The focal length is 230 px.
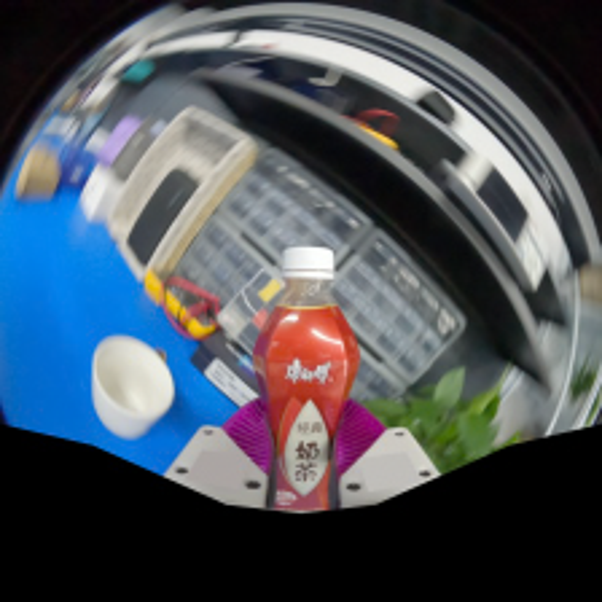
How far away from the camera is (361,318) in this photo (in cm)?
43.7

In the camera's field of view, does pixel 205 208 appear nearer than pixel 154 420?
No

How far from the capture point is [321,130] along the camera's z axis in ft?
1.068

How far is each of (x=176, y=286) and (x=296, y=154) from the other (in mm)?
459

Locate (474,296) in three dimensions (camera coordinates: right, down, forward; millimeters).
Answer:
(384, -6, 421)

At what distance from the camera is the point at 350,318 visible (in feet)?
1.445

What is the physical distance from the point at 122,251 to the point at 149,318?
208mm

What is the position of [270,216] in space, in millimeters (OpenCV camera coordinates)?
(-65, -166, 446)

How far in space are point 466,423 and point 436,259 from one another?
35.9 centimetres

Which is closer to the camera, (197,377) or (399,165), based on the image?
(399,165)

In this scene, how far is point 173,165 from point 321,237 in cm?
42.7

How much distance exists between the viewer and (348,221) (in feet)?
1.383

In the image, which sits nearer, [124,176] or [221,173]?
[221,173]

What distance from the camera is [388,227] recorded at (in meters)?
0.540

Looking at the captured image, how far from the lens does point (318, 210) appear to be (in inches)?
16.90

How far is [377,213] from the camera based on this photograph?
21.17 inches

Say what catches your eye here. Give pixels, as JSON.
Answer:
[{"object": "bottle", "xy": [305, 377]}, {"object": "table", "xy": [55, 296]}]

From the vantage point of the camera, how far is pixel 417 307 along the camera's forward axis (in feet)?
1.373
